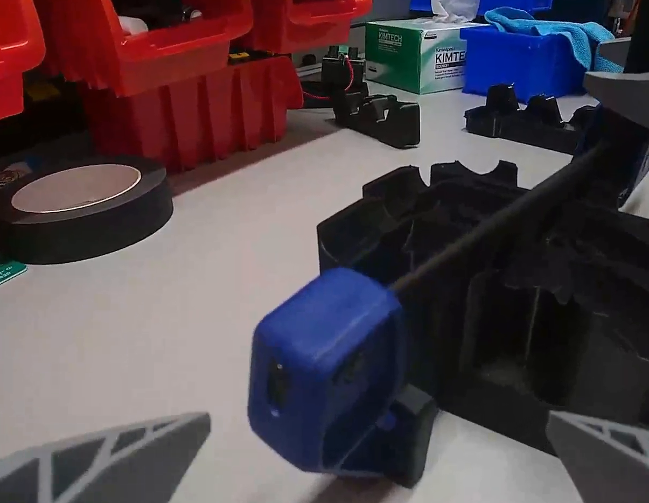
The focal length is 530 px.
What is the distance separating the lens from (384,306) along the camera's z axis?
0.110 m

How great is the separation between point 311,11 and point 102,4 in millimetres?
167

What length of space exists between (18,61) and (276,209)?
0.165 meters

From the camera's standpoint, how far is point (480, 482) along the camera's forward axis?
0.503 ft

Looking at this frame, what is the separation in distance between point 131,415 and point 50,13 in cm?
25.3

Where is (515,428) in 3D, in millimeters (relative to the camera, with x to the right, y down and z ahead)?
(63, 59, 165)

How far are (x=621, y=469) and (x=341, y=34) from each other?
1.406ft

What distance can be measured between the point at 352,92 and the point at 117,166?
0.895ft

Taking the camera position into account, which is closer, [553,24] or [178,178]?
[178,178]

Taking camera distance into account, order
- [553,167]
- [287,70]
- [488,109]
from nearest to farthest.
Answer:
[553,167] → [287,70] → [488,109]

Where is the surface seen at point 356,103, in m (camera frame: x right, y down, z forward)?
(0.030, -0.143, 0.504)

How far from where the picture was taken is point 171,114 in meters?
0.389

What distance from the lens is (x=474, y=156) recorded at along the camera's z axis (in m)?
0.423

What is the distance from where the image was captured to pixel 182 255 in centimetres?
29.7

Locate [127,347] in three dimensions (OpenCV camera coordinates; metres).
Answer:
(-0.085, 0.041, 0.224)

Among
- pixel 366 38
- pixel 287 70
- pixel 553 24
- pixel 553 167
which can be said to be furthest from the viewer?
pixel 366 38

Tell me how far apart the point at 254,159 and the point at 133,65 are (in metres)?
0.146

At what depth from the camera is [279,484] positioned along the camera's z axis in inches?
6.25

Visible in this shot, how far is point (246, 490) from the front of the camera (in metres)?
0.157

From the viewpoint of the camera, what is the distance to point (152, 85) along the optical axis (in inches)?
12.86

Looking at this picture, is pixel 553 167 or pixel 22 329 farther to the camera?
pixel 553 167

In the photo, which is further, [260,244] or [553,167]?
[553,167]

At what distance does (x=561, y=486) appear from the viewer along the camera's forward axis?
0.149m
